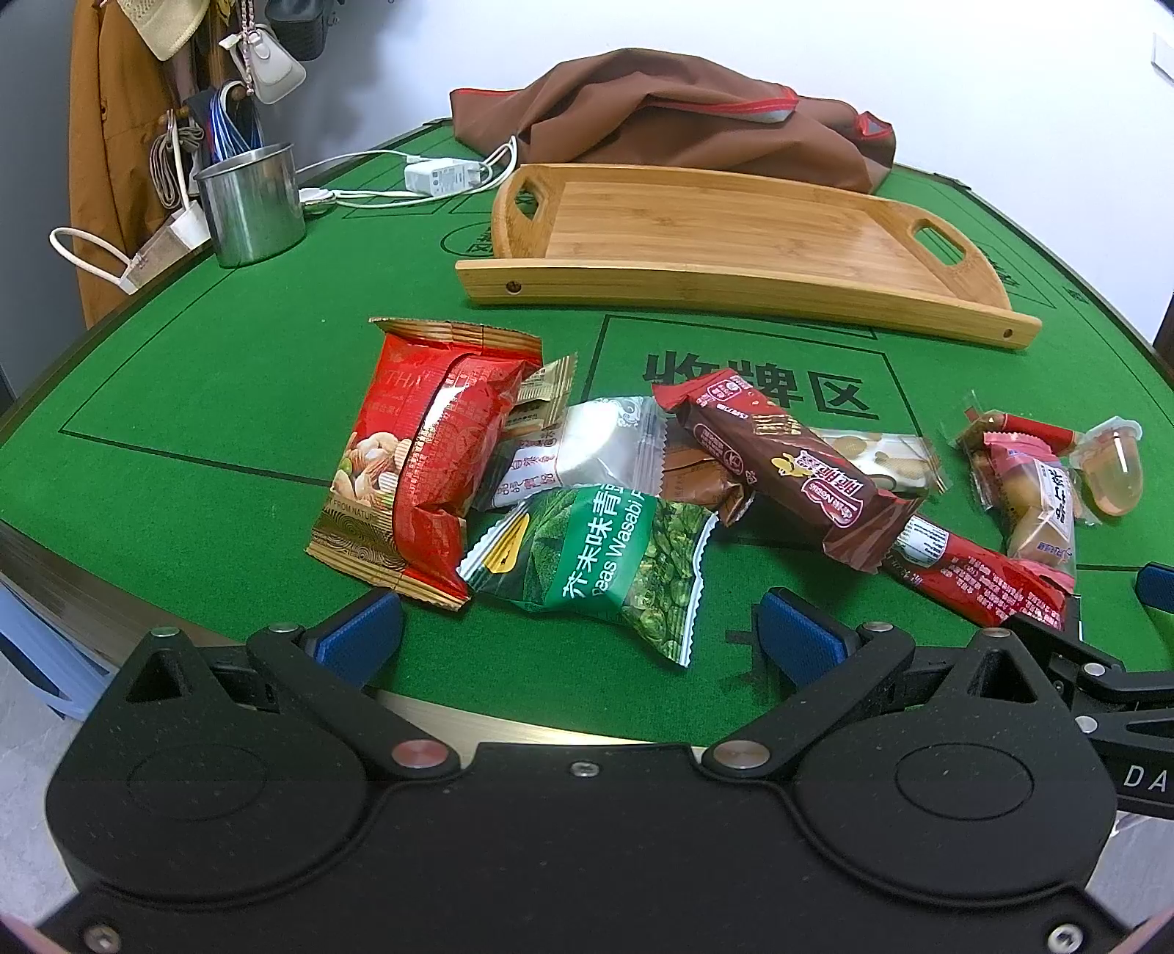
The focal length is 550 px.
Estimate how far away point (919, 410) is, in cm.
23.3
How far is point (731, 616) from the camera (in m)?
0.156
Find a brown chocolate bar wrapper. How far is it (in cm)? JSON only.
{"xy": [772, 455], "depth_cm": 15.6}
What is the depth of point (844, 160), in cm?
42.5
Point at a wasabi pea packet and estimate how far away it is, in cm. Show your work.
Position in the image: (601, 551)
Opposite edges: (501, 518), (701, 589)
Apparent span = sqrt((701 - 501)^2 + (589 - 518)^2) = 212 px
Physical span ≈ 6.0 cm
Depth = focal length * physical span / apparent span = 550 * 6.0 / 212 = 15.6 cm
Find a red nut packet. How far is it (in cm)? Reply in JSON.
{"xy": [960, 574], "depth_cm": 14.6}
